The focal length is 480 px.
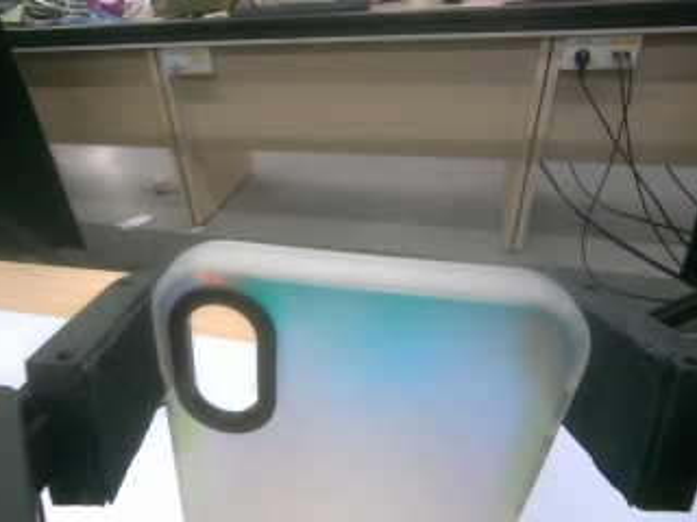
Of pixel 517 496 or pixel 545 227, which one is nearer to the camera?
pixel 517 496

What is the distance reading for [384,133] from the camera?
156.9 centimetres

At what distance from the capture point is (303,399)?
84 mm

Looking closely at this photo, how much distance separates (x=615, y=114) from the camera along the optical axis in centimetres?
136.4

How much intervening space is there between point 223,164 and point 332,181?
510 mm

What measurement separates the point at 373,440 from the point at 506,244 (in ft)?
5.57

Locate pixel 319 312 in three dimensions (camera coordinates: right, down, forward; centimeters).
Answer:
(-0.5, 0.8, 7.6)

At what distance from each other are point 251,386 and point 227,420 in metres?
0.26

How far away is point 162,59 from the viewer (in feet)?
4.94

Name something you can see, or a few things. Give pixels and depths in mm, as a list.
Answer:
- phone case (367,401): 84 mm

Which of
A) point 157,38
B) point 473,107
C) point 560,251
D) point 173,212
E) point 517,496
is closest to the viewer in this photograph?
point 517,496

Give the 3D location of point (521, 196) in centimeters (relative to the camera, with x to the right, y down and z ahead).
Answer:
(56.0, -21.0, 160.3)

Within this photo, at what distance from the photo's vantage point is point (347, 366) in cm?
8.1

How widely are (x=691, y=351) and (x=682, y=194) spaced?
2115 mm

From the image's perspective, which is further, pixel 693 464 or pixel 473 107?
pixel 473 107

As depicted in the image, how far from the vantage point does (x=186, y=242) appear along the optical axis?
1761 mm

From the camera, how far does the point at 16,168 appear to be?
1296 mm

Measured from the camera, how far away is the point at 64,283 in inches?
18.55
